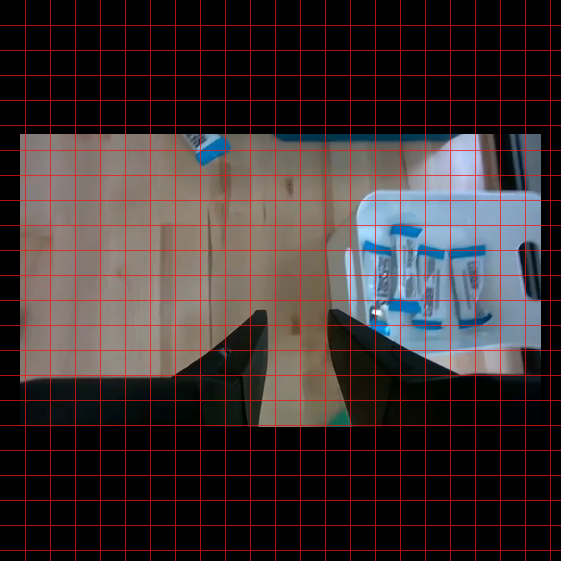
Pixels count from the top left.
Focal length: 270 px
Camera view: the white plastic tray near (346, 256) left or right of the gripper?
right

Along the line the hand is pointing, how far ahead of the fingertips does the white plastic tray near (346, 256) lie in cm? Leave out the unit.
12.2

